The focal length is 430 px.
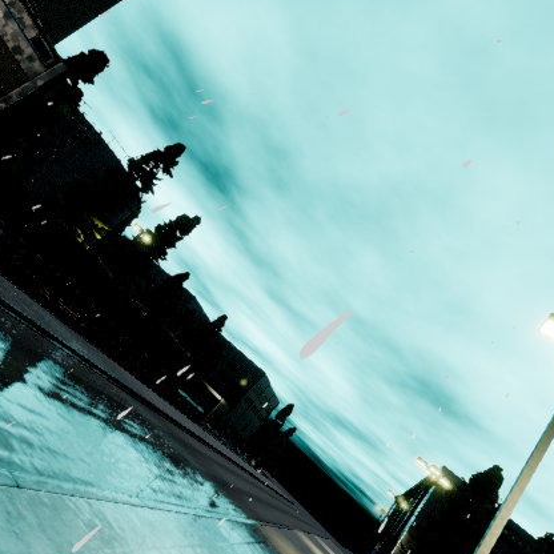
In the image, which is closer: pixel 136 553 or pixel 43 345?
pixel 136 553

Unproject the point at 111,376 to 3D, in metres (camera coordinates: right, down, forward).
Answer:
(-10.19, 6.09, 26.86)

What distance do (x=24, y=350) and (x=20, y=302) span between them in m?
7.02

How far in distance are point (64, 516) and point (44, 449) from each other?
295cm

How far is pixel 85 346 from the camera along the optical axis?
28.3 meters

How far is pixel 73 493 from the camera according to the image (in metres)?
8.32

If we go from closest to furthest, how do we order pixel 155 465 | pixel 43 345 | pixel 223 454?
pixel 155 465, pixel 43 345, pixel 223 454

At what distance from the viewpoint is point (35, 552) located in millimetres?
5898

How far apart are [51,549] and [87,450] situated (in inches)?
250

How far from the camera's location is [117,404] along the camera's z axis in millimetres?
22364

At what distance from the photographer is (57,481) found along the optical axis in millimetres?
8816

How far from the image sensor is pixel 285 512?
62.0m

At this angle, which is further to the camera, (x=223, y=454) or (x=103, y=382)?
(x=223, y=454)

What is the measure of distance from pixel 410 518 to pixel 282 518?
1815cm

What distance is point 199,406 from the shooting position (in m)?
56.4

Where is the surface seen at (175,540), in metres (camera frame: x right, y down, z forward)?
(-2.54, 6.61, 11.02)

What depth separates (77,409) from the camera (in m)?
15.0

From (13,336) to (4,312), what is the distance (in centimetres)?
277

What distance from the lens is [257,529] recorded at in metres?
24.1

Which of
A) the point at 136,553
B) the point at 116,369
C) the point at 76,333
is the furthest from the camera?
the point at 116,369

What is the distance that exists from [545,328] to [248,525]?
18.7 meters

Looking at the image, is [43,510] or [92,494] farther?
[92,494]

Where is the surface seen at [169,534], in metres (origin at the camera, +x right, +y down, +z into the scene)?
(-2.68, 6.48, 11.02)
